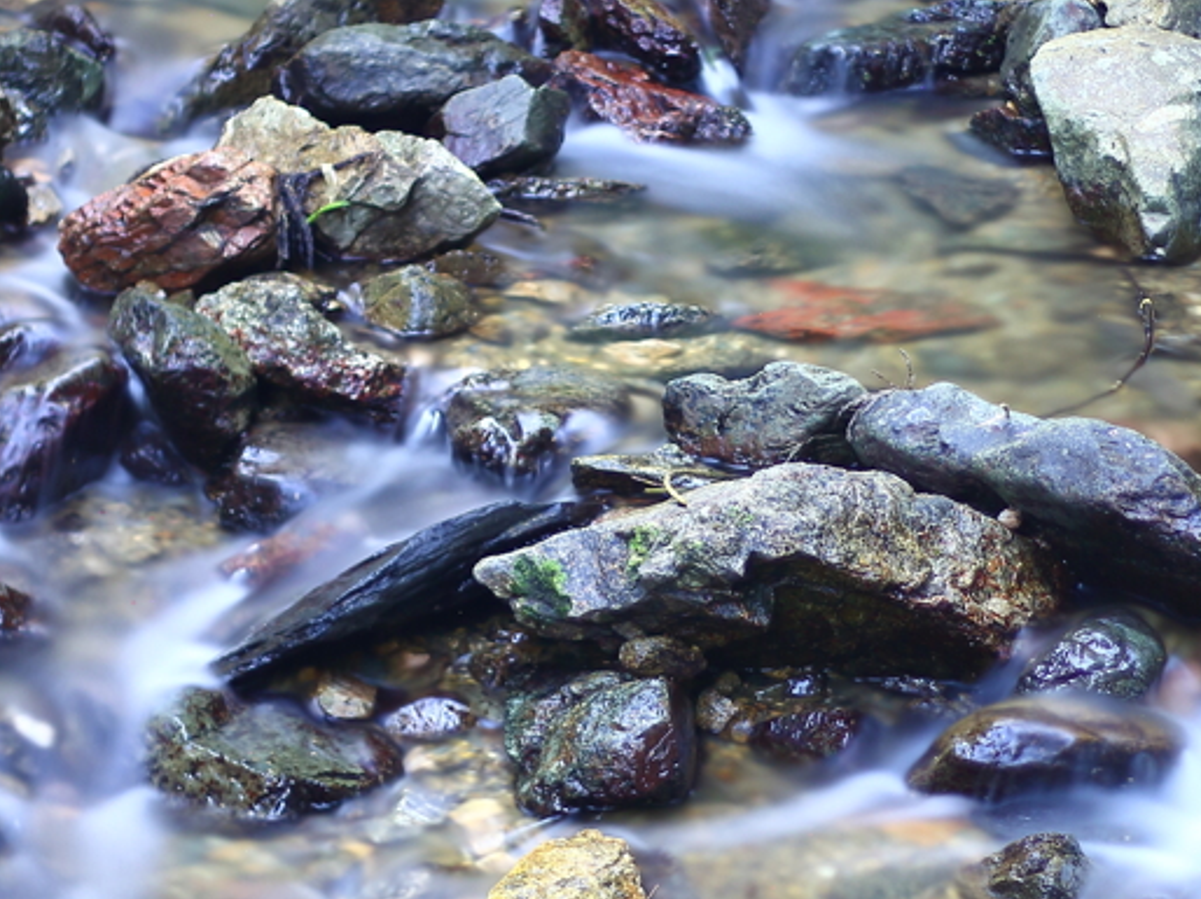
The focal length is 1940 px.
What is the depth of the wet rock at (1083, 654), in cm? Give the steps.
Endpoints: (1030, 662), (1161, 669)
Physical size ≈ 28.7 cm
Size in pixels = √((1161 - 1030)² + (669 - 662)²) = 131 px
Distance = focal length · physical size / size in pixels = 1940 · 28.7 / 131 = 425.0 cm
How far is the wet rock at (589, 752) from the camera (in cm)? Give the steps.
Endpoints: (505, 740), (697, 740)
Physical size ≈ 40.1 cm
Size in pixels = 697 - 505 = 192 px
Distance = focal length · physical size / size in pixels = 1940 · 40.1 / 192 = 405.2 cm
